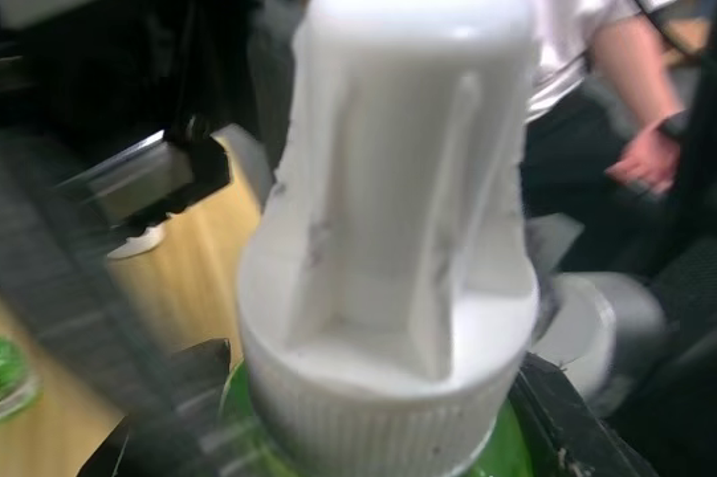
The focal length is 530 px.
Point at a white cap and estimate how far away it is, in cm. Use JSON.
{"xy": [399, 200], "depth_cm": 4.9}
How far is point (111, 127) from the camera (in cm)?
10.2
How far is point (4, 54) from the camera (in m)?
0.082
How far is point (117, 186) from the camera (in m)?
0.113
